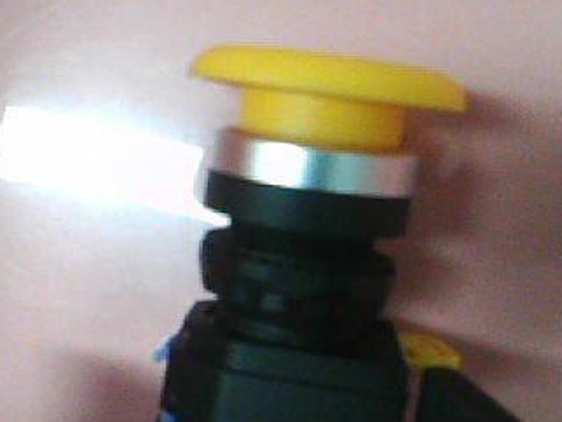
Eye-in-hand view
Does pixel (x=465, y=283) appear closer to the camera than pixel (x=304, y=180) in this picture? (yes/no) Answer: No
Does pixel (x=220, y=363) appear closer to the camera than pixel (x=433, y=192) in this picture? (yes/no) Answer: Yes
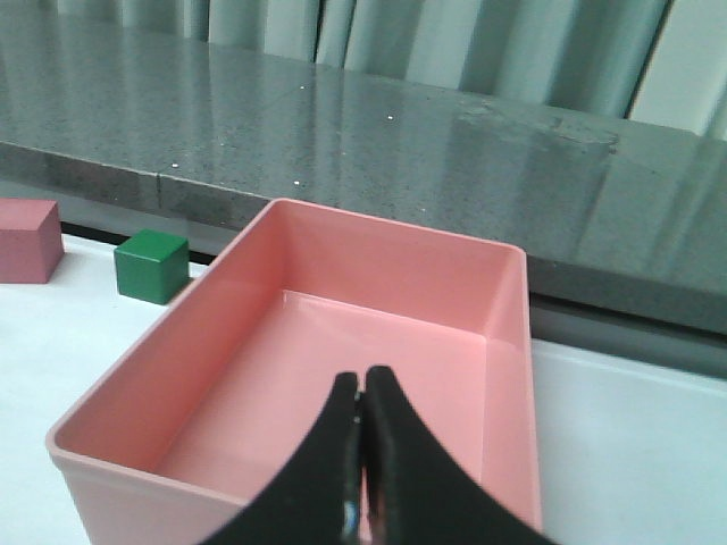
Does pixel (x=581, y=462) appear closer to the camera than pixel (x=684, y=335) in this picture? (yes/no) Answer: Yes
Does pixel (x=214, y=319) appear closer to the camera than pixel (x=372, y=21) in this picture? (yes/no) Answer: Yes
